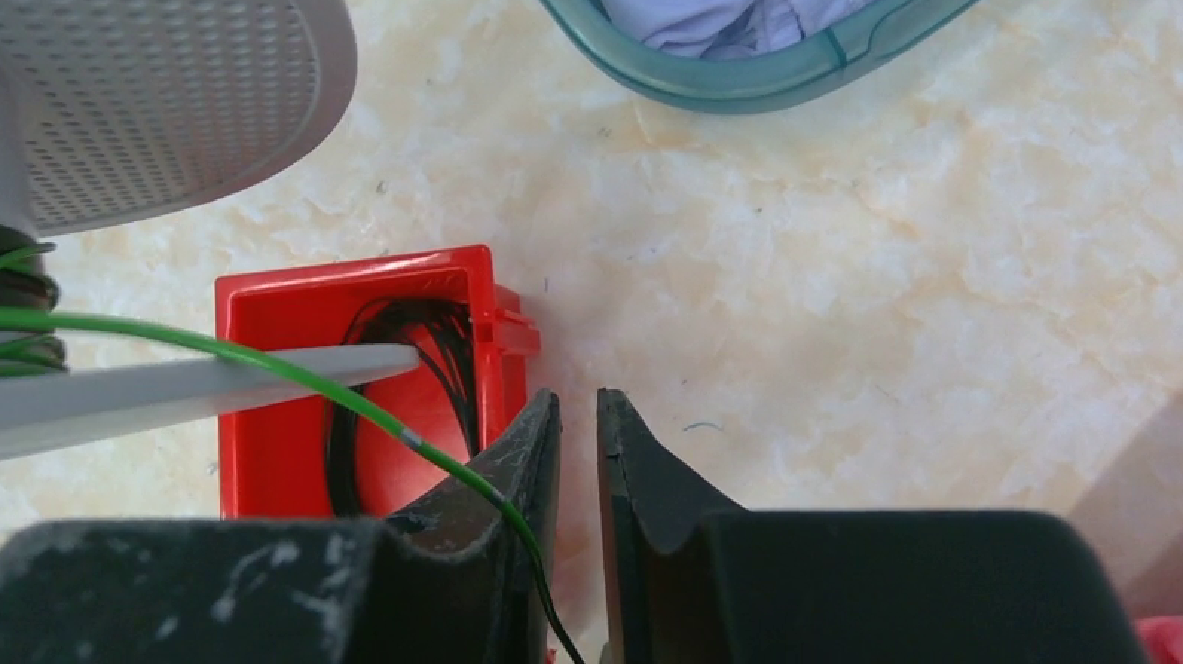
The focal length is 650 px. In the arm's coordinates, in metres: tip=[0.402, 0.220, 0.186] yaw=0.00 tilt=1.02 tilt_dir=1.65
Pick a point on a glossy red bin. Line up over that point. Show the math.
Glossy red bin: at (289, 308)
Where the gripper would land: (630, 404)
Error right in the picture ~ -0.144 m
Error up in the picture ~ 0.039 m
Picture right, in the arm's axes = (cos(yaw), sin(yaw)) = (cos(0.00), sin(0.00)) = (1.000, 0.000)
Picture up, in the arm's axes = (-sin(yaw), cos(yaw)) = (0.000, 1.000)
Move = error right * picture right + error up * picture up = -0.144 * (1.000, 0.000) + 0.039 * (0.000, 1.000) = (-0.144, 0.039) m
New position = tip + move = (0.402, 0.220) + (-0.144, 0.039) = (0.258, 0.259) m
Length of the move = sqrt((-0.144)**2 + 0.039**2) = 0.149 m
Lined up before moving (within 0.02 m)? 0.149 >= 0.02, so no
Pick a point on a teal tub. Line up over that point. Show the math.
Teal tub: at (766, 83)
Where the gripper would land: (630, 404)
Error right in the picture ~ 0.056 m
Error up in the picture ~ 0.116 m
Picture right, in the arm's axes = (cos(yaw), sin(yaw)) = (cos(0.00), sin(0.00)) = (1.000, 0.000)
Picture up, in the arm's axes = (-sin(yaw), cos(yaw)) = (0.000, 1.000)
Move = error right * picture right + error up * picture up = 0.056 * (1.000, 0.000) + 0.116 * (0.000, 1.000) = (0.056, 0.116) m
New position = tip + move = (0.402, 0.220) + (0.056, 0.116) = (0.458, 0.336) m
Length of the move = sqrt(0.056**2 + 0.116**2) = 0.129 m
Lined up before moving (within 0.02 m)? 0.129 >= 0.02, so no
